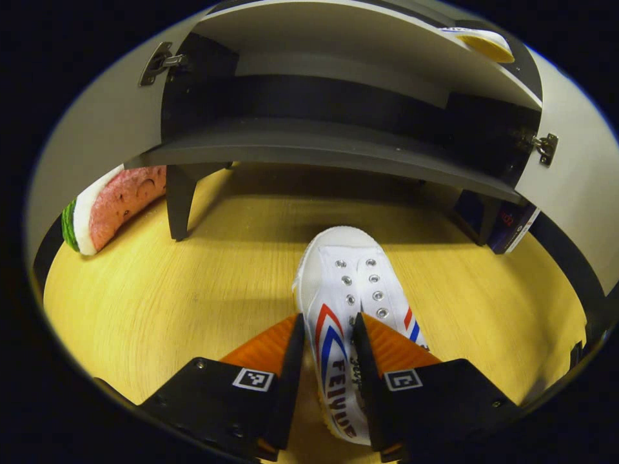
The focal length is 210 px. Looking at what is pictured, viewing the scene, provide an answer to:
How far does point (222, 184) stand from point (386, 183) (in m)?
0.324

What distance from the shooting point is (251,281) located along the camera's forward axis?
7.46 inches

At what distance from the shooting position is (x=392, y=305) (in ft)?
0.469

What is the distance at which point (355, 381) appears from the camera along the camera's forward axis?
98 millimetres

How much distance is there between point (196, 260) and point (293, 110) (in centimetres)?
35.9

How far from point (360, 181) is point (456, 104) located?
0.343 metres

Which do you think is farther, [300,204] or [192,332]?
[300,204]

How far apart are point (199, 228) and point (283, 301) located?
15.3 centimetres

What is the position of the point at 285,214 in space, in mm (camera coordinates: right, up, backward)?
(-33, 26, -278)

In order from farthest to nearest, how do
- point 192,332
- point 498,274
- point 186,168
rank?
1. point 498,274
2. point 186,168
3. point 192,332

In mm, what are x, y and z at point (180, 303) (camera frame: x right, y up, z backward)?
(-124, -75, -157)

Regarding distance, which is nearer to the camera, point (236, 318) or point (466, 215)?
point (236, 318)

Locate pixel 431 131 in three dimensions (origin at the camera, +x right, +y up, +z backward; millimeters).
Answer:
(285, 280, -379)

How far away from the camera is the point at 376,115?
1.183ft

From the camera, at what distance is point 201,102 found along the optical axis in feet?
0.681

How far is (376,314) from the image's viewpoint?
0.141m

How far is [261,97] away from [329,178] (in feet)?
0.801

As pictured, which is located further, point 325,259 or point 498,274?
point 498,274

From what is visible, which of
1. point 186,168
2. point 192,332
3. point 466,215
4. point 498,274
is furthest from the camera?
point 466,215

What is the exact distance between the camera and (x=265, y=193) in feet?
1.040

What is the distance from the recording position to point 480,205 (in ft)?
0.960

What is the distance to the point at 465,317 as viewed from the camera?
0.544 ft

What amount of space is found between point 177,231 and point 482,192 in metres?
0.357
